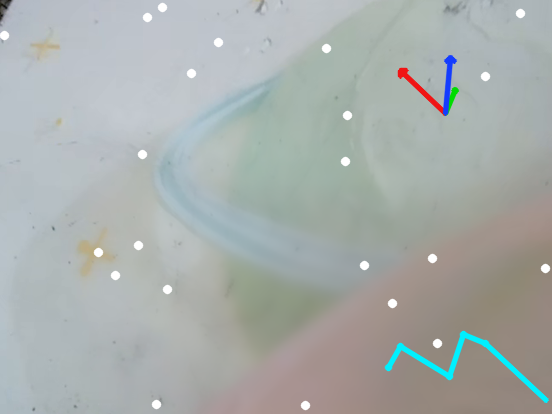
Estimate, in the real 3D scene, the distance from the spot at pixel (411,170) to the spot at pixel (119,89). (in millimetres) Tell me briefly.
About 169 mm.

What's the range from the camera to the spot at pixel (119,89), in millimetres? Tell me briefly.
I'd say 324 mm.

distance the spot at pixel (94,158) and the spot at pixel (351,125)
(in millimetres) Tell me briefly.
It comes to 138 mm.

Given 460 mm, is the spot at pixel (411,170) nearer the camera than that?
Yes.

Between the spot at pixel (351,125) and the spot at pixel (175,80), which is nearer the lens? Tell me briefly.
Should be the spot at pixel (351,125).

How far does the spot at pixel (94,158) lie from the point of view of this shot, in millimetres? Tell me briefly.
About 312 mm from the camera.

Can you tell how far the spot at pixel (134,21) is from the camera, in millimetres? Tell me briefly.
Depth: 338 mm.

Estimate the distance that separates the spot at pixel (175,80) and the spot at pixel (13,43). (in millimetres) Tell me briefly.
Around 127 mm, point to point.

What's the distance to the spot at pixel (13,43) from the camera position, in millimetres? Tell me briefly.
I'd estimate 376 mm.

